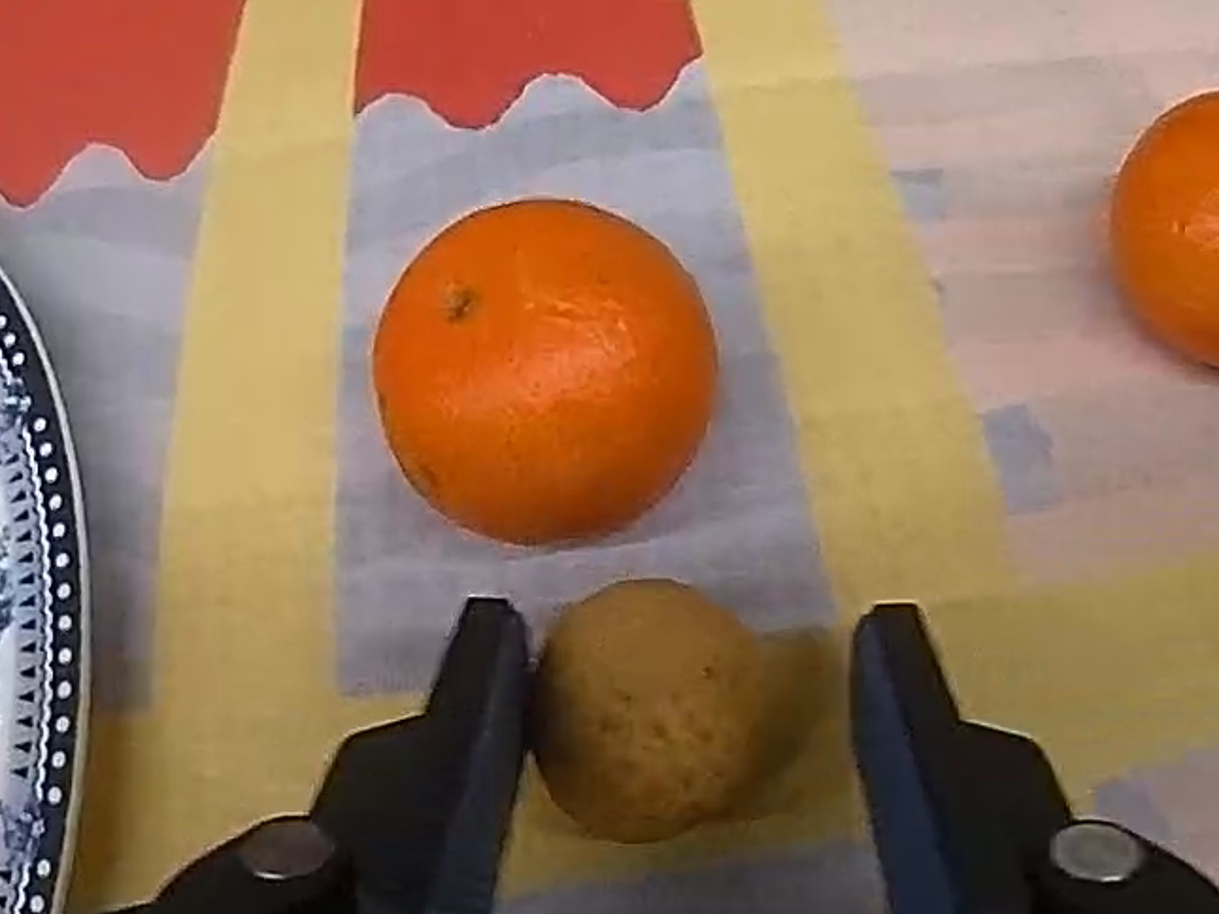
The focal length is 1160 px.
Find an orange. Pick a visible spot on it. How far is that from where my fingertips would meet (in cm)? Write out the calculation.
Where the fingertips would meet: pixel (687, 645), depth ≈ 13.1 cm
Orange: pixel (550, 365), depth ≈ 12.3 cm
Forward = object depth - fingertip depth = 12.3 - 13.1 = -0.8 cm
Right of the fingertips ≈ -1.5 cm
Down from the fingertips ≈ -3.2 cm
Distance = √(forward² + right² + down²) = √((-0.8)² + (-1.5)² + (-3.2)²) = 3.6 cm
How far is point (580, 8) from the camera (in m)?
0.21
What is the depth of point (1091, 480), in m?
0.15
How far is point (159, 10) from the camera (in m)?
0.21
